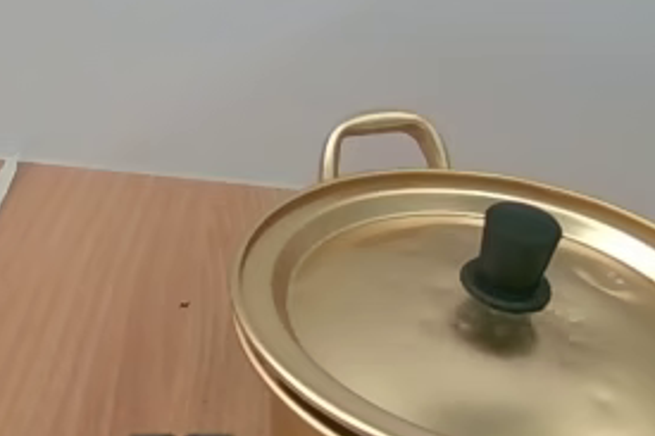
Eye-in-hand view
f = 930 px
what length is the black knob
(A) 11.4 centimetres (B) 3.3 centimetres (C) 6.1 centimetres
Answer:
(B) 3.3 centimetres
Tell me the width of the black knob in the real world. Report lengths in cm.
Answer:
2.1 centimetres.
